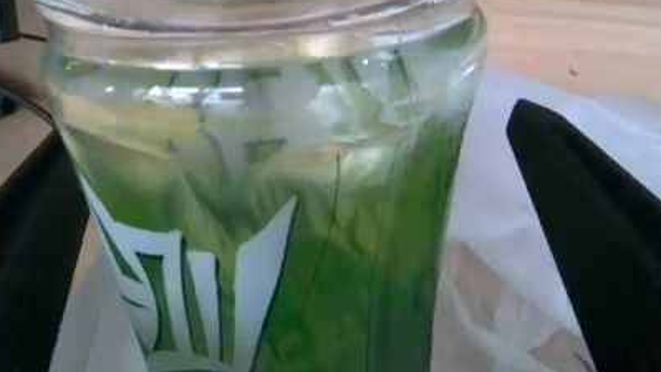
Compute the depth of point [617, 349] in camera coordinates.
Approx. 9.4 centimeters.
Compute the depth of point [204, 134] in camera coordinates.
Approx. 6.1 centimeters.
Compute the depth of point [406, 52] in camera coordinates.
Approx. 6.2 centimeters.
Compute the depth of point [241, 215] in camera coordinates.
Approx. 6.7 centimeters.
